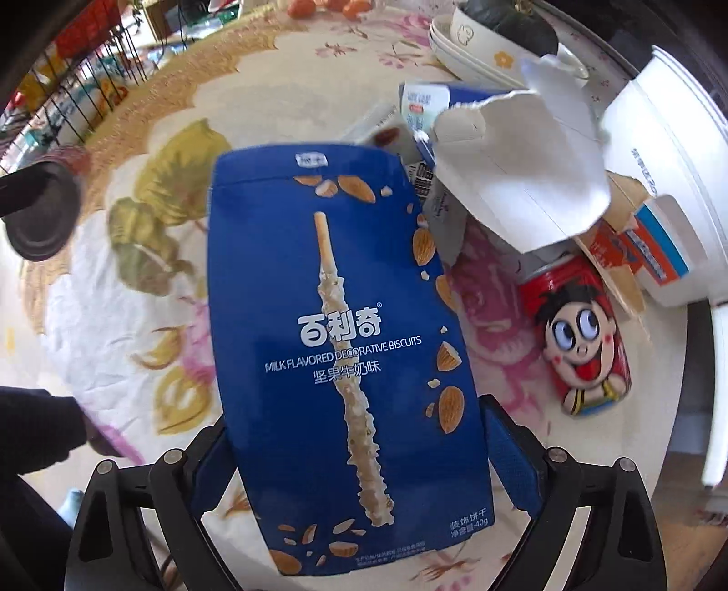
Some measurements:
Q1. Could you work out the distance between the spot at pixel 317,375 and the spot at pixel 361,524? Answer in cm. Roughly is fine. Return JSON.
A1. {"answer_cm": 6}

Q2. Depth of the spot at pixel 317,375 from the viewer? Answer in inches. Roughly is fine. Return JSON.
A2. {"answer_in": 3}

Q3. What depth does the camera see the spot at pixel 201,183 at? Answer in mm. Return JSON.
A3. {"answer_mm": 144}

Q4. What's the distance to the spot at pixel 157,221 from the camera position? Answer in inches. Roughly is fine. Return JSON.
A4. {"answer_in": 5}

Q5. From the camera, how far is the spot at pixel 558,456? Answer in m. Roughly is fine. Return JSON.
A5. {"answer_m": 0.06}

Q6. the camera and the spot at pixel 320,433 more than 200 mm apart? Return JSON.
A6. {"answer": false}

